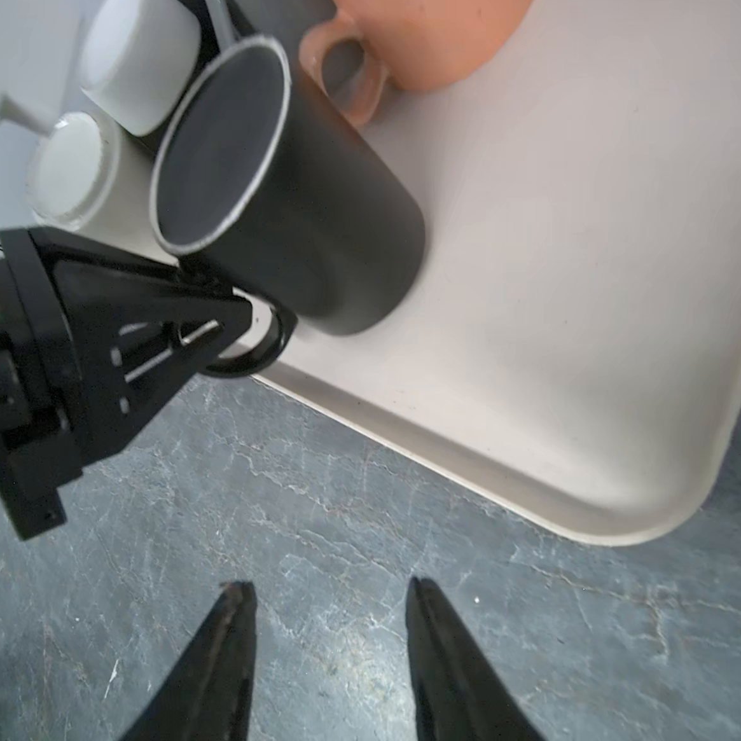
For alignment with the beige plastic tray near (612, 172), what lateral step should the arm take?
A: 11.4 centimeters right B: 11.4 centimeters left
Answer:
A
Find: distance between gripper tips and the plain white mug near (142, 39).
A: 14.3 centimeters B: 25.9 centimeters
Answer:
B
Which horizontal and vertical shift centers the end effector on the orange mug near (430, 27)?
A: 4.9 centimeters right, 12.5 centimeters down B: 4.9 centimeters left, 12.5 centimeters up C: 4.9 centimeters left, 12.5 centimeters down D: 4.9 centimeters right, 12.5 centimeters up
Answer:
D
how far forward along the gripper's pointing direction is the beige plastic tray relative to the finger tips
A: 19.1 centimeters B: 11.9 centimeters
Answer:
B
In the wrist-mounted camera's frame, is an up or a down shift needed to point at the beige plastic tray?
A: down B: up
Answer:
B
